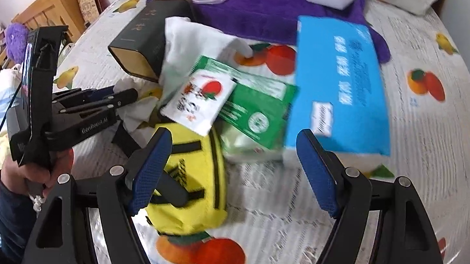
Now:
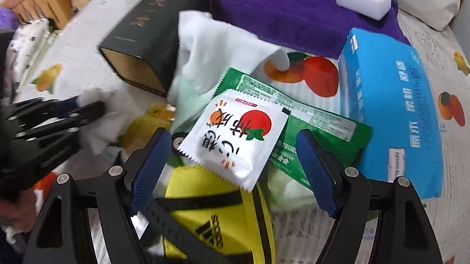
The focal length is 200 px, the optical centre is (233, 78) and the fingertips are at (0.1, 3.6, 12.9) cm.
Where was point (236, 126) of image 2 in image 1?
[199, 92]
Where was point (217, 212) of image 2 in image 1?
[183, 156]
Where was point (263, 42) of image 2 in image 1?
[225, 35]
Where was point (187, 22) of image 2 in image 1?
[170, 24]
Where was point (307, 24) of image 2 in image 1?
[266, 18]
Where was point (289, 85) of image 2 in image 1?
[252, 68]
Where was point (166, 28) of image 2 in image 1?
[156, 30]
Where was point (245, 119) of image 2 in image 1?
[204, 87]
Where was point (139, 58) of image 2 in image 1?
[136, 51]
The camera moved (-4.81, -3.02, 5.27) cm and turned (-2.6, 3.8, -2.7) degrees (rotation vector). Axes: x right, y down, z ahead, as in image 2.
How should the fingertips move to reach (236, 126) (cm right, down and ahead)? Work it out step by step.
Same point in image 1: (199, 92)
Lens distortion: small
Without the rotation = (199, 92) rotated by (2.6, -3.8, 2.7) degrees = (185, 81)
Shift in x = 185 - 236 = -51 px
Pixels from centre = 185 - 233 = -48 px
Depth = (focal length × move right - pixels from centre × move ahead) / shift = (200 × (-4.81) - (-48) × 5.27) / (-51) = (-962 - (-252.96)) / (-51) = -709.04 / (-51) = 13.9 cm
Right of the camera = (x - centre x) × depth / focal length = (236 - 233) × 13.9 / 200 = 0.2 cm
Down from the camera = (y - centre y) × depth / focal length = (126 - 78) × 13.9 / 200 = 3.3 cm
From the fingertips = (right, down, depth) - fingertips = (0.2, 3.3, 13.9) - (0.1, 3.6, 12.9) = (0.1, -0.3, 1.0) cm
Would the fingertips close on that exact spot? maybe
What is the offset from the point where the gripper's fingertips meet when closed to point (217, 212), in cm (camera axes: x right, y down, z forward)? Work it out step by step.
Same point in image 1: (183, 156)
Lens distortion: too large to triangulate
Estimated depth ≈ 11.3 cm
Right of the camera ≈ -1.1 cm
Down from the camera ≈ 9.0 cm
From the fingertips = (right, down, depth) - fingertips = (-1.1, 9.0, 11.3) - (0.1, 3.6, 12.9) = (-1.2, 5.4, -1.6) cm
Would the fingertips close on that exact spot? no
